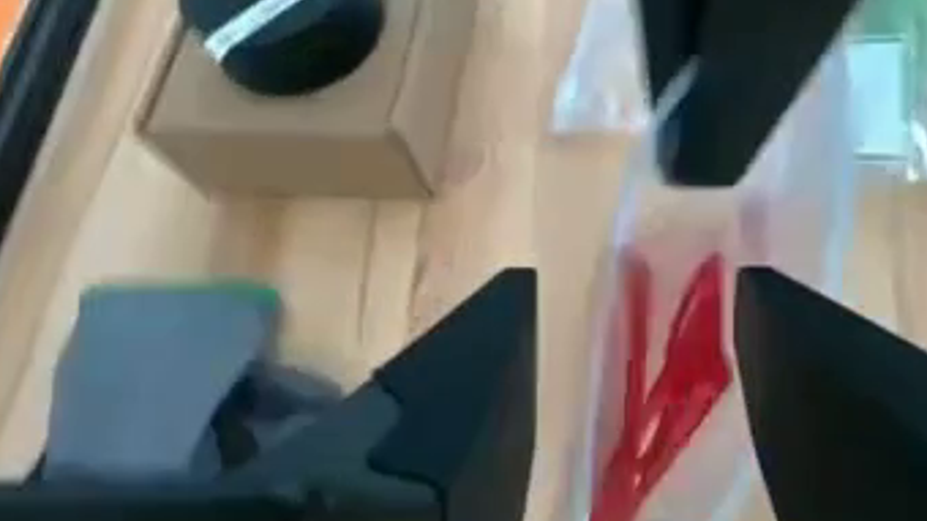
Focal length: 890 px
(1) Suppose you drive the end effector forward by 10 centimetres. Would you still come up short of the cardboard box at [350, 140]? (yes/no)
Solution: Yes
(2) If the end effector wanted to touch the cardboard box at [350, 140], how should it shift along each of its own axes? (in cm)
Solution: 8.8 centimetres left, 4.6 centimetres down, 20.4 centimetres forward
